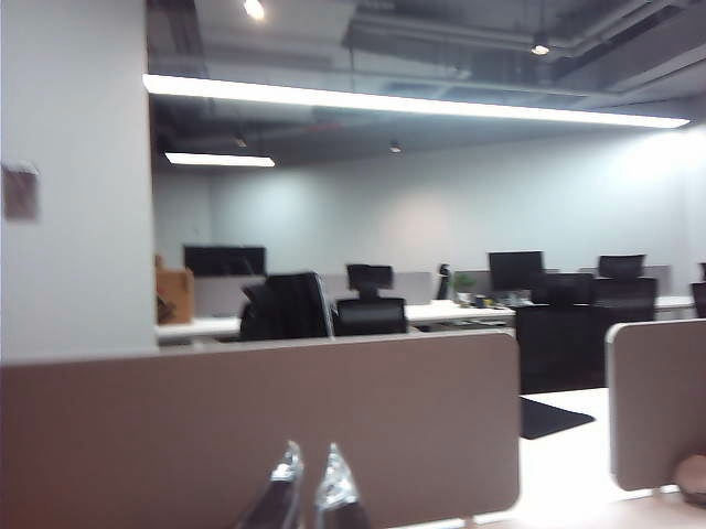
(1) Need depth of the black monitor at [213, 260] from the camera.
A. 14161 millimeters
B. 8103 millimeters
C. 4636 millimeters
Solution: C. 4636 millimeters
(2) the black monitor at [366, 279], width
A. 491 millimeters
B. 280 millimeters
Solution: B. 280 millimeters
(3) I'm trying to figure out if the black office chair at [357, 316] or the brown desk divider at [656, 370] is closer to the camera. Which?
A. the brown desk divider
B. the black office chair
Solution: A. the brown desk divider
